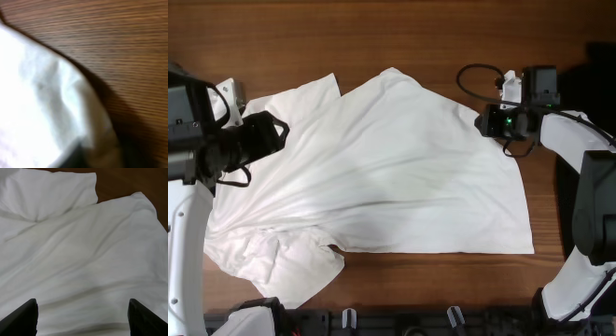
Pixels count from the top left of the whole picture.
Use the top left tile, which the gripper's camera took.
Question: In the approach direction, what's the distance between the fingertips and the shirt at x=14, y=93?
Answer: About 4.5 cm, forward only.

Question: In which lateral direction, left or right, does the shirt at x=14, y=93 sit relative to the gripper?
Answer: Left.

